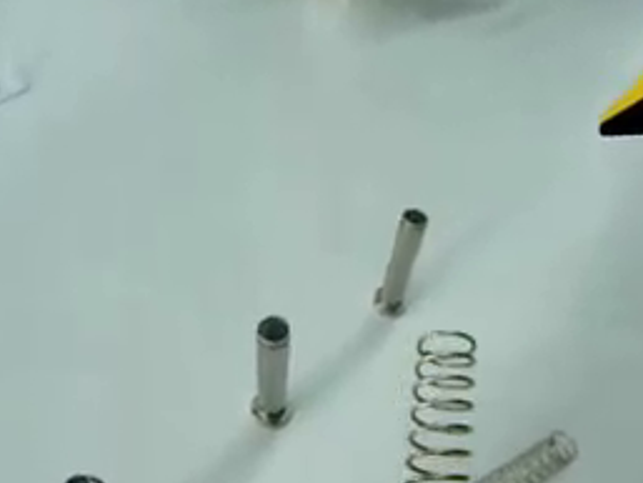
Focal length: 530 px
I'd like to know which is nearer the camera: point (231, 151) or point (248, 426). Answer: point (248, 426)
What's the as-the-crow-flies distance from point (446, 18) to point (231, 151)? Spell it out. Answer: fifteen inches
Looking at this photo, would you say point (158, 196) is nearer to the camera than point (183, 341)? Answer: no
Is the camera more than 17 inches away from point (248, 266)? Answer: no
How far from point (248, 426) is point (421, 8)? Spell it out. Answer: twenty-two inches
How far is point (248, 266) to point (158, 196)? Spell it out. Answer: three inches
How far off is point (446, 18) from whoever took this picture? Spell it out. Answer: twenty-three inches
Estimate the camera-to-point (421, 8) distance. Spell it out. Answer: twenty-four inches
